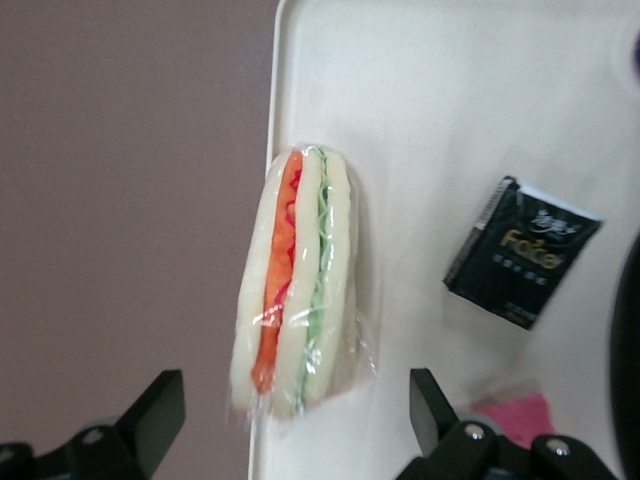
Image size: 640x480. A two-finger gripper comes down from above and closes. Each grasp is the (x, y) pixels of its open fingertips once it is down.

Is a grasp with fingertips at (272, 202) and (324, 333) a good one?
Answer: No

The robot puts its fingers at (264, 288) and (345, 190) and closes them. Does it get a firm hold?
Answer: No

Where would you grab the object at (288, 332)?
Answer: [[231, 265], [370, 273]]

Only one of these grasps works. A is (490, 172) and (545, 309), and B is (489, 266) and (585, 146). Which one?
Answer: A

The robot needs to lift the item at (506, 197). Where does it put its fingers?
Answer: [[458, 304], [573, 197]]

